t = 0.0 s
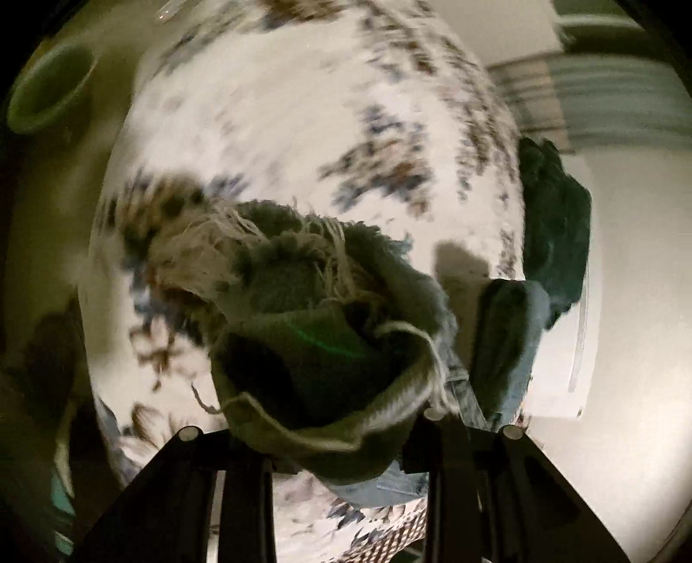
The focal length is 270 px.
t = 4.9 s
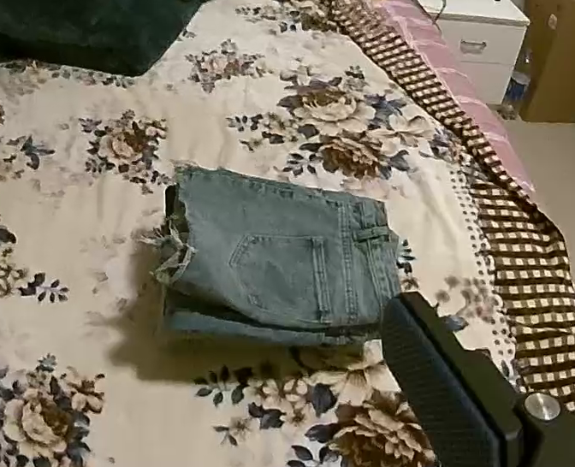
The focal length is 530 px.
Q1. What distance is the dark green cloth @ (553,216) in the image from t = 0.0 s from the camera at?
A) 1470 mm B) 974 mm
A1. B) 974 mm

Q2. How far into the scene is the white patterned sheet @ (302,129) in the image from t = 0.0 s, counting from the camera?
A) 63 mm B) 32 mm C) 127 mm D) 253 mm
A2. D) 253 mm

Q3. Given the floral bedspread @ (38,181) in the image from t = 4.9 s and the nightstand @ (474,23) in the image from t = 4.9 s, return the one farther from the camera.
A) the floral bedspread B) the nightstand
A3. B) the nightstand

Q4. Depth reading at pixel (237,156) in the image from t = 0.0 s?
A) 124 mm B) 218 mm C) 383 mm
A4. B) 218 mm

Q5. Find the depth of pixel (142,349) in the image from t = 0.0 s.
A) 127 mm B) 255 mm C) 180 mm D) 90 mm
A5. C) 180 mm

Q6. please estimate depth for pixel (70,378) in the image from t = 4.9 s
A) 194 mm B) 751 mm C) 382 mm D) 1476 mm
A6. B) 751 mm

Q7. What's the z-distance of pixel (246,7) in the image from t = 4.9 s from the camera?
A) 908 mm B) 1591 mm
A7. B) 1591 mm

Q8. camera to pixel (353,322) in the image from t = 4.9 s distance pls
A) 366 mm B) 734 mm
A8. B) 734 mm

